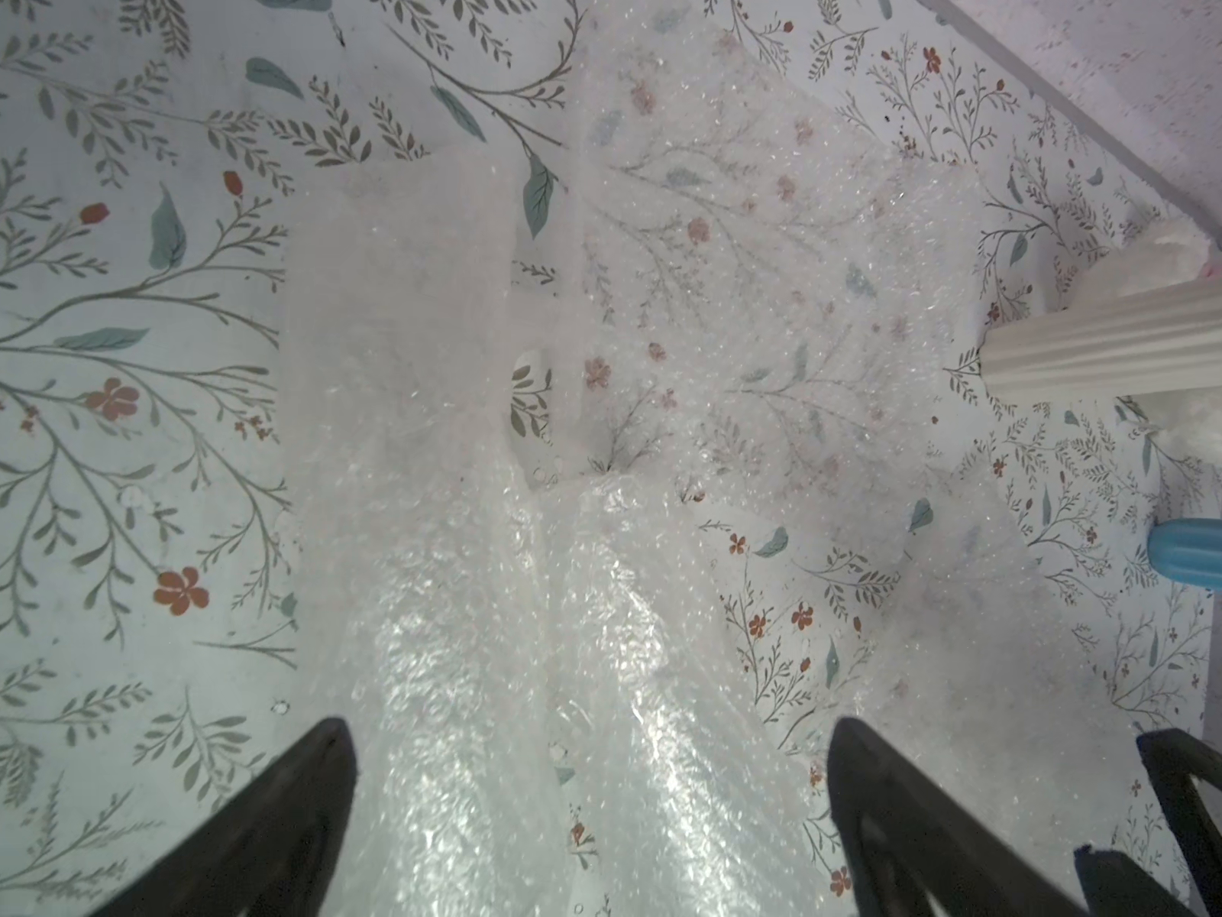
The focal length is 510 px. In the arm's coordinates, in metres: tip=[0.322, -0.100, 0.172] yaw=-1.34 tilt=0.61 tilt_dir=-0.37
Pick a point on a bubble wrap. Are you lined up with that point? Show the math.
Bubble wrap: at (778, 278)
Spot straight below the gripper: (501, 612)
Offset right in the image ≈ 0.184 m
Offset up in the image ≈ 0.156 m
Image right, in the arm's axes = (cos(yaw), sin(yaw)) = (cos(-1.34), sin(-1.34)) = (0.229, -0.973)
Image up, in the arm's axes = (-sin(yaw), cos(yaw)) = (0.973, 0.229)
Move = offset right · image right + offset up · image up = 0.184 · (0.229, -0.973) + 0.156 · (0.973, 0.229) = (0.194, -0.143) m
New position = tip + move = (0.322, -0.100) + (0.194, -0.143) = (0.516, -0.243) m
Length of the move = √(0.194² + (-0.143)²) = 0.241 m
Lined up (within 0.02 m)? 0.241 ≥ 0.02, so no
